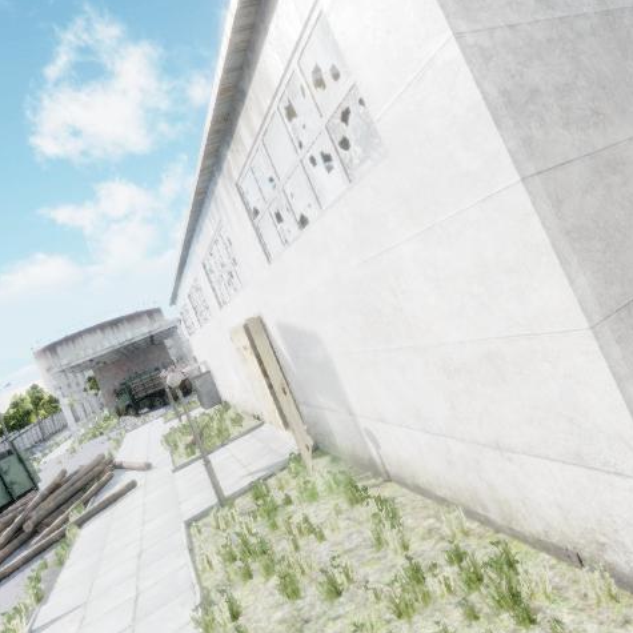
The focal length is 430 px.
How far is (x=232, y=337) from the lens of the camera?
1709 centimetres

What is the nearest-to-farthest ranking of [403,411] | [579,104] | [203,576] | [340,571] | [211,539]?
1. [579,104]
2. [340,571]
3. [403,411]
4. [203,576]
5. [211,539]

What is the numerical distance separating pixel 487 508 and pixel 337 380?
3.69m

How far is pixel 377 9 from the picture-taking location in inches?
156

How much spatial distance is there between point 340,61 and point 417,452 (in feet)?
26.9

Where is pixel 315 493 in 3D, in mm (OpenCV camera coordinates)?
(-24, 3557, 9130)

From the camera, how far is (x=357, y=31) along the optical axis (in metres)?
4.33

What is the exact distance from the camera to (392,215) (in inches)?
201

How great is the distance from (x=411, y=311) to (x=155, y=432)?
2739 cm

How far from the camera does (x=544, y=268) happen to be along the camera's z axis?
361cm

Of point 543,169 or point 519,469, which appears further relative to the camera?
point 519,469

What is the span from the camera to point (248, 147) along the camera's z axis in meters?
8.25

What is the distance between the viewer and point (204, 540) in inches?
376

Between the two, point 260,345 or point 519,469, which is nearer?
point 519,469

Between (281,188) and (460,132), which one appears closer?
(460,132)

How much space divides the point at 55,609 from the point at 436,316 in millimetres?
9814

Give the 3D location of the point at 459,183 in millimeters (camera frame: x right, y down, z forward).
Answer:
(1382, -1302, 4011)

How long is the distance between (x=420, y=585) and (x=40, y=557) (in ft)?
41.6

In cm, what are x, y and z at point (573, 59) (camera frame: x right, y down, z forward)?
(250, -251, 390)

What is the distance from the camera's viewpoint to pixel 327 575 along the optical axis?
6.13 metres

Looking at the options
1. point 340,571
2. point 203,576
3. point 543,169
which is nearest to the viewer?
point 543,169

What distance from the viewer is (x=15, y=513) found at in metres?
16.6

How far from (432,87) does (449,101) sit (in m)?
0.25
